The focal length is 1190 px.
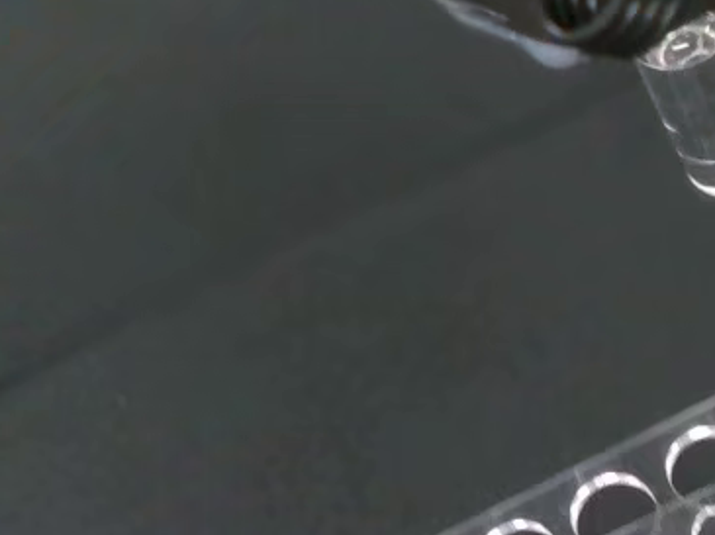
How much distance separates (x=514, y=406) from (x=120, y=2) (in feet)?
1.150

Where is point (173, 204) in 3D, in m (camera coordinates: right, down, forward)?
(-0.078, -0.027, 0.510)

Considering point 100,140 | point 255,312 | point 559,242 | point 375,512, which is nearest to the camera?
point 375,512

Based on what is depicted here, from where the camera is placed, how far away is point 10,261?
20.77 inches

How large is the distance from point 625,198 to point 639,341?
62 mm

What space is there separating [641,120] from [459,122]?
0.074 metres

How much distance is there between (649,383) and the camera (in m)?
0.370

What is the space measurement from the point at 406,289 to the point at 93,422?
0.418 ft

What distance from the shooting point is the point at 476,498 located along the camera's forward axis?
36.9 centimetres

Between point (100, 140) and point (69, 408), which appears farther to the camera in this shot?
point (100, 140)

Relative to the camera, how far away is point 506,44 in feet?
1.623

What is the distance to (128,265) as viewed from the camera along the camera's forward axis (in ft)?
1.630

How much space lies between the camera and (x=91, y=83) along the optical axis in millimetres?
591

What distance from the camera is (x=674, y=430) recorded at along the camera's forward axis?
276 millimetres

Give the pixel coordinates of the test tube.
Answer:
(710,110)

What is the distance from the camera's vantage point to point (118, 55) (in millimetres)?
598

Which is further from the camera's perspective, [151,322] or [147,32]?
[147,32]

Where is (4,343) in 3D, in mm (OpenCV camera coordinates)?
(-144, 31, 495)
